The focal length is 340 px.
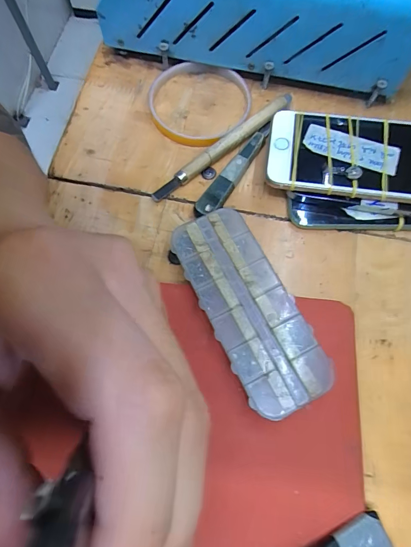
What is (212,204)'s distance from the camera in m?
0.235

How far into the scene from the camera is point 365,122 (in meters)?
0.242

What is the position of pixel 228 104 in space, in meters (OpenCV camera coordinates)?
(0.019, -0.139, 0.276)

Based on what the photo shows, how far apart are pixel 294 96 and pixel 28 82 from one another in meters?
1.404

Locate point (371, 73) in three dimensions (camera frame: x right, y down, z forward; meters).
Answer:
(0.124, -0.149, 0.249)

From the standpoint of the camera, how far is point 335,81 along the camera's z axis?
0.859ft

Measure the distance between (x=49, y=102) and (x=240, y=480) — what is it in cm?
153.4

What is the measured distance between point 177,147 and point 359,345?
191 mm

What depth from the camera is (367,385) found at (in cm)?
20.6

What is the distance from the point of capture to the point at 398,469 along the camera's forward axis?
0.196 m

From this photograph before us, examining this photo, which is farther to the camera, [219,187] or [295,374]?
[219,187]

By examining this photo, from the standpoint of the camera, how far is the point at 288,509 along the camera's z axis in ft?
0.598

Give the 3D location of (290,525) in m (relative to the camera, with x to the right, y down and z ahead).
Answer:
(0.043, 0.127, 0.180)

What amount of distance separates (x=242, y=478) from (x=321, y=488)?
0.137 feet

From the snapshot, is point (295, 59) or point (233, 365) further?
point (295, 59)

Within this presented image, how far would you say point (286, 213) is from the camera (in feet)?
0.801

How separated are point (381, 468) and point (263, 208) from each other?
17.2 centimetres

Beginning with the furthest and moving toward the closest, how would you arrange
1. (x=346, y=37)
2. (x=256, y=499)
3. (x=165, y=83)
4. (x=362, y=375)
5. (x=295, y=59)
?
1. (x=165, y=83)
2. (x=295, y=59)
3. (x=346, y=37)
4. (x=362, y=375)
5. (x=256, y=499)

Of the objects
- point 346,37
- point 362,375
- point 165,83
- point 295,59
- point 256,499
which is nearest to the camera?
point 256,499

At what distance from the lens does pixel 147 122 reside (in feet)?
0.891

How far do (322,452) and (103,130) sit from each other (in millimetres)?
266

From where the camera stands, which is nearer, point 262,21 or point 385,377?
point 385,377

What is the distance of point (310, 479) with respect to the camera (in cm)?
18.6
